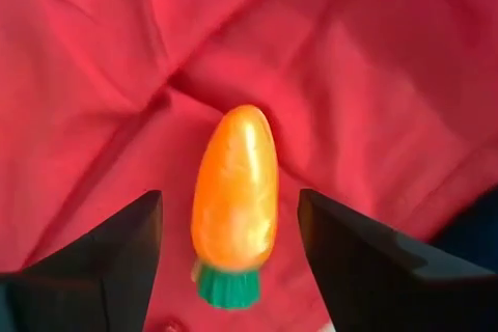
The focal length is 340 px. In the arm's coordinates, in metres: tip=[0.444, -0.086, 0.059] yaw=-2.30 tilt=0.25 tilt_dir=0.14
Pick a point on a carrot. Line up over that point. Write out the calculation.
Carrot: at (233, 214)
Spot straight below the gripper: (241, 177)
Offset right in the image ≈ -0.003 m
Offset up in the image ≈ -0.015 m
Image right, in the arm's axes = (cos(yaw), sin(yaw)) = (cos(-2.30), sin(-2.30)) = (-0.666, -0.746)
Image up, in the arm's axes = (-sin(yaw), cos(yaw)) = (0.746, -0.666)
Move = offset right · image right + offset up · image up = -0.003 · (-0.666, -0.746) + (-0.015) · (0.746, -0.666) = (-0.009, 0.012) m
New position = tip + move = (0.444, -0.086) + (-0.009, 0.012) = (0.435, -0.074) m
Distance to move = √((-0.009)² + 0.012²) = 0.015 m
Lined up to begin with (within 0.02 m)? 0.015 < 0.02, so yes
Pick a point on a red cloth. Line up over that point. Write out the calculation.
Red cloth: at (107, 50)
Spot straight below the gripper: (241, 177)
Offset right in the image ≈ -0.062 m
Offset up in the image ≈ 0.052 m
Image right, in the arm's axes = (cos(yaw), sin(yaw)) = (cos(-2.30), sin(-2.30)) = (-0.666, -0.746)
Image up, in the arm's axes = (-sin(yaw), cos(yaw)) = (0.746, -0.666)
Move = offset right · image right + offset up · image up = -0.062 · (-0.666, -0.746) + 0.052 · (0.746, -0.666) = (0.080, 0.012) m
New position = tip + move = (0.444, -0.086) + (0.080, 0.012) = (0.524, -0.074) m
Distance to move = √(0.080² + 0.012²) = 0.081 m
Lined up to begin with (within 0.02 m)? 0.081 ≥ 0.02, so no
